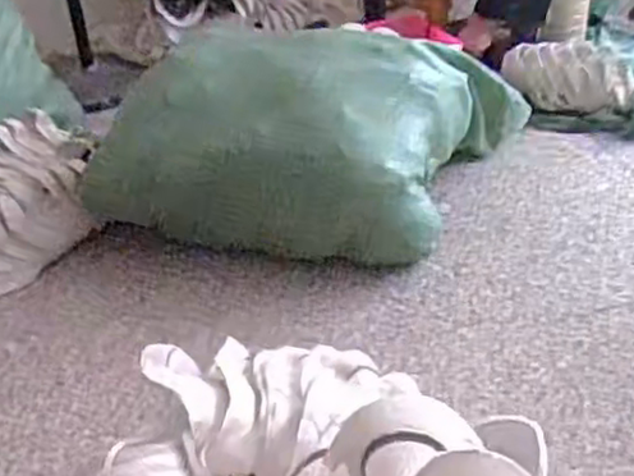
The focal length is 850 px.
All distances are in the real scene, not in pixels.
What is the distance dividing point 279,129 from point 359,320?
0.352 meters

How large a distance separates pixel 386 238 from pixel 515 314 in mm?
251

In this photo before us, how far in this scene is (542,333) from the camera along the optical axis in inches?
53.62

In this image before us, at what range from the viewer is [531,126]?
74.98 inches

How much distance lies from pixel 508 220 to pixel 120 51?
1190 mm

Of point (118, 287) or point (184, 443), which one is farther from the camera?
point (118, 287)

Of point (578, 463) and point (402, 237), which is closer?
point (578, 463)

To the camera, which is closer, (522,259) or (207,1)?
(522,259)

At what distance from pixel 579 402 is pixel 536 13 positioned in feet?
3.947

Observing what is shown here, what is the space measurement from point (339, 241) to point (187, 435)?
64.1cm

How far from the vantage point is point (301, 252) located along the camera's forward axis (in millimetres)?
1523

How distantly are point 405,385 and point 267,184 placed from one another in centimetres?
60.8

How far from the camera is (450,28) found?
86.44 inches

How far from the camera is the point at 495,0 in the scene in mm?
2148

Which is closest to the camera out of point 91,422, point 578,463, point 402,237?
point 578,463

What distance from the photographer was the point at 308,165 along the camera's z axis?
1471 mm

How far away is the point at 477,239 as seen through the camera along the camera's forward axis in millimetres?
1585

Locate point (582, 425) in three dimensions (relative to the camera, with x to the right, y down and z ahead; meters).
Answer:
(0.374, 0.264, 1.205)

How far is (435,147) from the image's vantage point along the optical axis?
1.530m

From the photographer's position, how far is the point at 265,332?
144.5 cm

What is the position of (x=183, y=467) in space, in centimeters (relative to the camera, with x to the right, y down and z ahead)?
(-14.4, 24.7, 91.6)

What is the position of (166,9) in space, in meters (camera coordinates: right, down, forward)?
(-0.394, -0.598, 2.234)

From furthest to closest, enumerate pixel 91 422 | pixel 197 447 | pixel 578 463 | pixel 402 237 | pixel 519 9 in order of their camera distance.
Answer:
pixel 519 9, pixel 402 237, pixel 91 422, pixel 578 463, pixel 197 447
